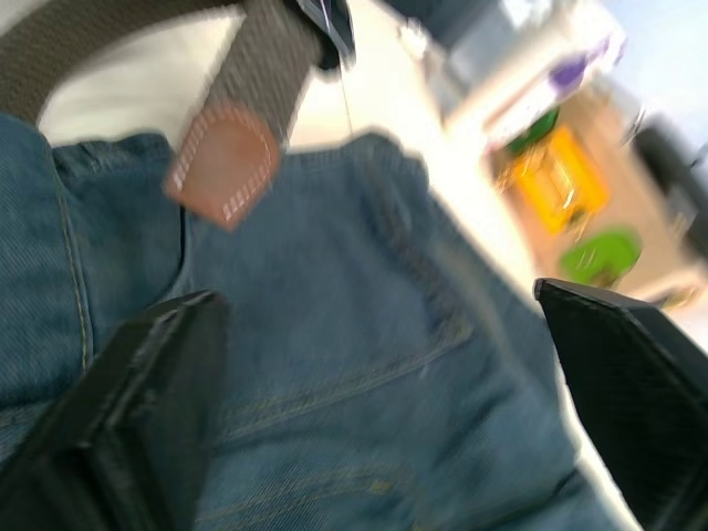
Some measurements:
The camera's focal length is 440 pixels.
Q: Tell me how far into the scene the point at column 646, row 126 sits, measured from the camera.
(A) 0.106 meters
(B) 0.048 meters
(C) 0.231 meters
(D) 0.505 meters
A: D
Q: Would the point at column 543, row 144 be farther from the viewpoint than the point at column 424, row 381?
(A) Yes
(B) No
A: A
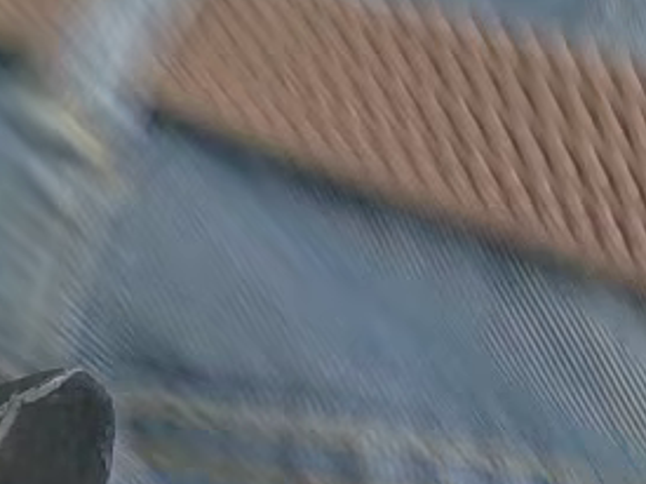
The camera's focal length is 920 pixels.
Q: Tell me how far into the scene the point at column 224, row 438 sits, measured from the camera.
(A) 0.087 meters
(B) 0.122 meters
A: B
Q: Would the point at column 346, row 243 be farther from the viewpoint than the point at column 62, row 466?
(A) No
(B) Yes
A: B
